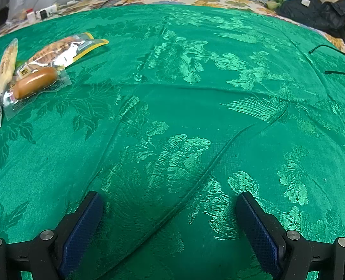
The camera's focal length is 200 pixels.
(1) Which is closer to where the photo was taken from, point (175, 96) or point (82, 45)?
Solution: point (175, 96)
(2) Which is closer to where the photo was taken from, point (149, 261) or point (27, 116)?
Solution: point (149, 261)
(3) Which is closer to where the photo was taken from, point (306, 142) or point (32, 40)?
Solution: point (306, 142)
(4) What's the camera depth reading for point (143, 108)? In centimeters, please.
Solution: 16.7
